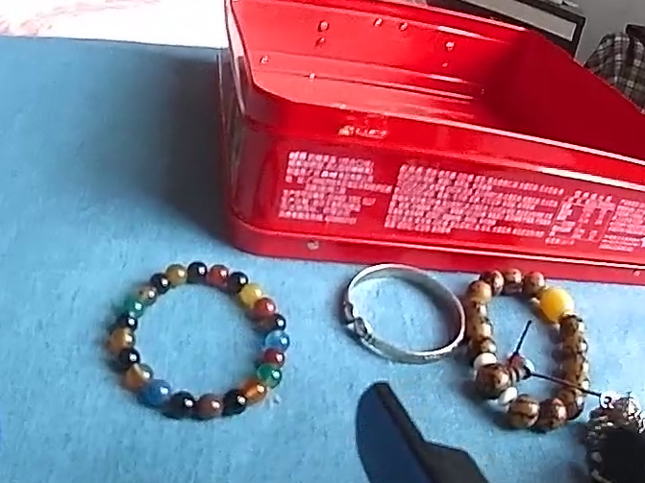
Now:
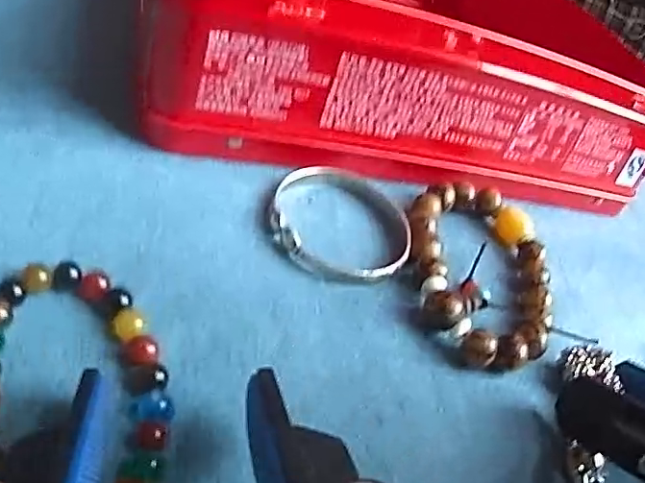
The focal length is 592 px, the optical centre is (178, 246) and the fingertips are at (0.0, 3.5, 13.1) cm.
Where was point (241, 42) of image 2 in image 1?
[316, 160]
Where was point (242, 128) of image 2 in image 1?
[318, 232]
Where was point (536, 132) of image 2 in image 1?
[574, 217]
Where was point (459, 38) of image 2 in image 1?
[503, 143]
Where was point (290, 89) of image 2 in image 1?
[359, 198]
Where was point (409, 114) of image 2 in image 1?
[460, 212]
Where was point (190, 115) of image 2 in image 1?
[274, 223]
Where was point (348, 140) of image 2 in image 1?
[409, 238]
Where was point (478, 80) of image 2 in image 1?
[519, 178]
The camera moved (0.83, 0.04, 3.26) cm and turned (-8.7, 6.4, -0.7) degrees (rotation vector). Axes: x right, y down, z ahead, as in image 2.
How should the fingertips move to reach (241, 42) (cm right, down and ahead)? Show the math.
In image 1: (316, 160)
Lens distortion: too large to triangulate
Depth by eye ≈ 17.6 cm
Right of the camera ≈ 2.0 cm
Down from the camera ≈ -6.4 cm
From the fingertips = (right, down, depth) - fingertips = (2.0, -6.4, 17.6) - (0.0, 3.5, 13.1) = (2.0, -9.9, 4.5) cm
Would closing now pinch that exact spot? no
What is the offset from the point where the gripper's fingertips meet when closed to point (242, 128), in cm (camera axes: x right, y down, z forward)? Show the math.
In image 1: (318, 232)
Lens distortion: too large to triangulate
Depth by eye ≈ 19.8 cm
Right of the camera ≈ 2.2 cm
Down from the camera ≈ -4.1 cm
From the fingertips = (right, down, depth) - fingertips = (2.2, -4.1, 19.8) - (0.0, 3.5, 13.1) = (2.2, -7.6, 6.7) cm
Would closing now pinch that exact spot? no
